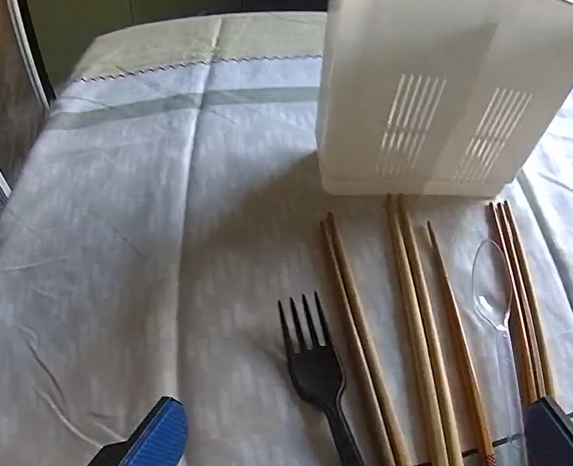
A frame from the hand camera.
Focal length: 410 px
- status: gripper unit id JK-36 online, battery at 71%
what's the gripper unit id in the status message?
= the gripper unit id is JK-36.
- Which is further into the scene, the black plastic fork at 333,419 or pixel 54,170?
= pixel 54,170
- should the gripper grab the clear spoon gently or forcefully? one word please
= gently
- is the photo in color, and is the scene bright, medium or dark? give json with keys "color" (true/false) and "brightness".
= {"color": true, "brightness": "medium"}
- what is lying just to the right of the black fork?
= a pair of wooden chopsticks
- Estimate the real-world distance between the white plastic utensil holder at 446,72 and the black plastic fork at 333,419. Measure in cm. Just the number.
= 17.6
